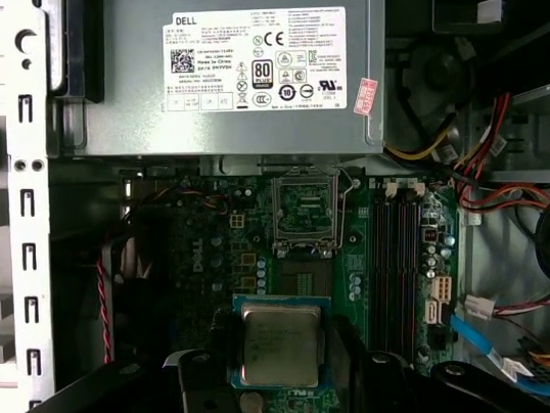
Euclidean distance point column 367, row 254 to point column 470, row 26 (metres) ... 0.19
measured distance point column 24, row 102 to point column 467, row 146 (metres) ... 0.30
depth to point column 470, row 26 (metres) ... 0.17
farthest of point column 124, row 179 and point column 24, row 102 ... point column 124, row 179
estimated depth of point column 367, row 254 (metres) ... 0.32
